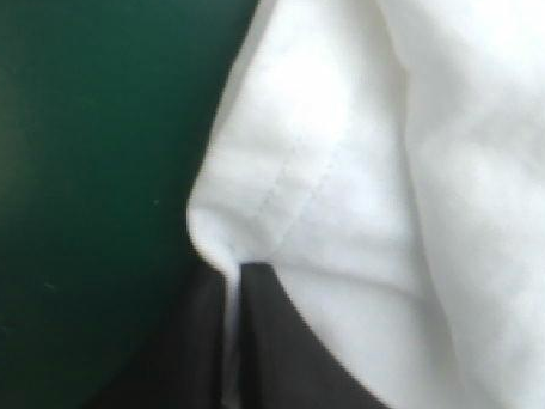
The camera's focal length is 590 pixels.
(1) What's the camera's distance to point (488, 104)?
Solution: It's roughly 4.4 in from the lens.
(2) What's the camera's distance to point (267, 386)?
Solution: It's roughly 3.0 in from the lens.
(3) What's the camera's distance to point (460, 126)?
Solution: It's roughly 4.5 in from the lens.
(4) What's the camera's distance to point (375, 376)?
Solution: It's roughly 5.3 in from the lens.
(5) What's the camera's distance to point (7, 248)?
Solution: It's roughly 4.7 in from the lens.
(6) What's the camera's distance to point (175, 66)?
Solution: It's roughly 4.5 in from the lens.
